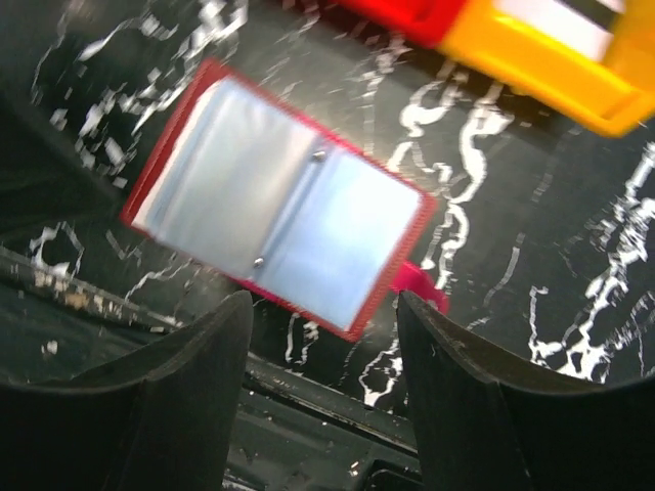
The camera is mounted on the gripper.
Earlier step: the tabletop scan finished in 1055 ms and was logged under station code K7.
Query: Distance from the jaw tips to the holder at (276, 210) along the approach axis in m?
Result: 0.083
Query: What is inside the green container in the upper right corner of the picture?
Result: The container there is yellow-orange, not green.
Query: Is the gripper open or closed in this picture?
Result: The gripper is open, with a gap between its two fingers.
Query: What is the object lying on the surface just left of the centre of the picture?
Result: It appears to be an open wallet or card holder with a red border and clear plastic sleeves.
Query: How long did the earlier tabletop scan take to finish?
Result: The tabletop scan took 1055 ms to finish.
Query: If the gripper were to line up with the holder at (276, 210), would it shift left or right?
Result: left
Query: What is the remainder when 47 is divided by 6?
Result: The remainder is 5.
